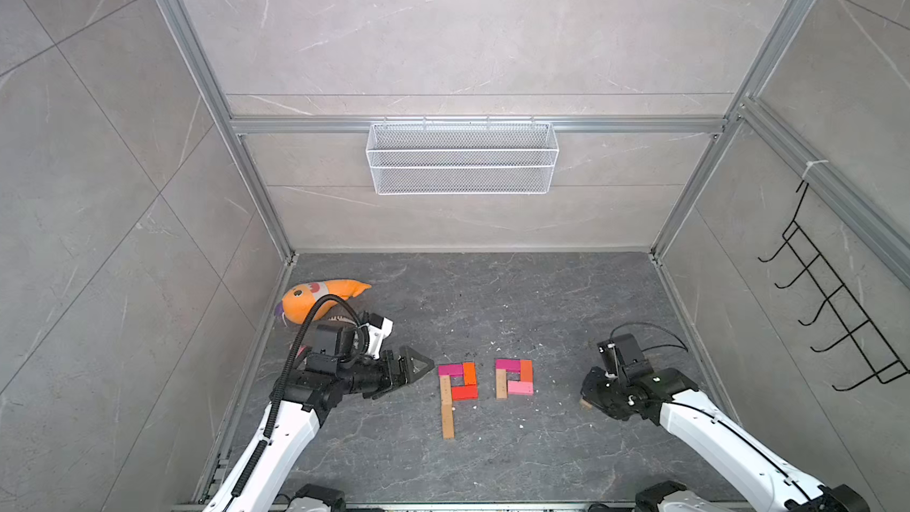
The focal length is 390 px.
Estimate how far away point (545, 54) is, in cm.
82.6
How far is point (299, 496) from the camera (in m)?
0.652
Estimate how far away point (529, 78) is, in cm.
86.6
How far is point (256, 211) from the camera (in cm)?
110.2
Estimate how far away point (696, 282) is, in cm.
111.9
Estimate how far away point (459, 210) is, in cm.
115.3
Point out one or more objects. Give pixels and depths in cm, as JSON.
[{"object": "red block", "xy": [468, 390], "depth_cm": 93.4}, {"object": "dark orange block", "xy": [526, 368], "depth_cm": 96.5}, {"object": "pink block", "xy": [514, 388], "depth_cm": 92.8}, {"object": "white wire basket", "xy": [440, 166], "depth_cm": 95.2}, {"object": "black wire hook rack", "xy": [812, 261], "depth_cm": 73.7}]
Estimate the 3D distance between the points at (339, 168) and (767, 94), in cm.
101.6
